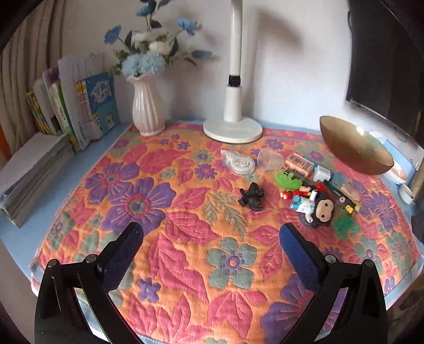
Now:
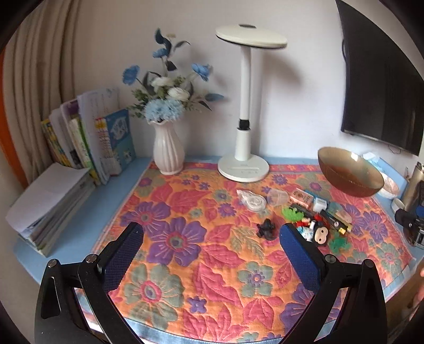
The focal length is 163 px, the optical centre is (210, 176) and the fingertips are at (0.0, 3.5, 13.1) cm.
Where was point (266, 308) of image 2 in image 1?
[242, 307]
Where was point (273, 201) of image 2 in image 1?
[265, 165]
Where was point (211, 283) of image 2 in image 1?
[170, 263]
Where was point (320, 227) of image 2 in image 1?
[324, 200]
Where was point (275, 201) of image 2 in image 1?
[266, 164]
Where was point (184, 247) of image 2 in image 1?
[145, 213]
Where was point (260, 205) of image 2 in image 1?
[246, 167]
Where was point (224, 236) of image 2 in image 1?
[196, 202]
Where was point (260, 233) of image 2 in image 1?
[243, 201]
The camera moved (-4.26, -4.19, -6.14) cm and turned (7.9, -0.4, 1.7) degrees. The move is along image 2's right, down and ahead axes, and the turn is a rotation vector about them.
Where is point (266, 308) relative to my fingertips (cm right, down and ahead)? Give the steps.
Match in image 1: (242, 307)
Lens distortion: too large to triangulate
Depth ≈ 16.4 cm
Right of the camera ≈ 8.0 cm
Down from the camera ≈ 18.7 cm
Offset = (right, down, depth) - fingertips = (8.0, 18.7, 16.4) - (0.0, 3.5, 13.1) = (8.0, 15.2, 3.3) cm
If I closed now, would that point be between the fingertips? no
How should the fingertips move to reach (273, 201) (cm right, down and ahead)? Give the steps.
Match in image 1: (265, 165)
Lens distortion: too large to triangulate
Depth ≈ 35.3 cm
Right of the camera ≈ 14.7 cm
Down from the camera ≈ 5.6 cm
Offset = (right, down, depth) - fingertips = (14.7, 5.6, 35.3) - (0.0, 3.5, 13.1) = (14.7, 2.1, 22.2) cm
If I closed now, would that point be between the fingertips? no
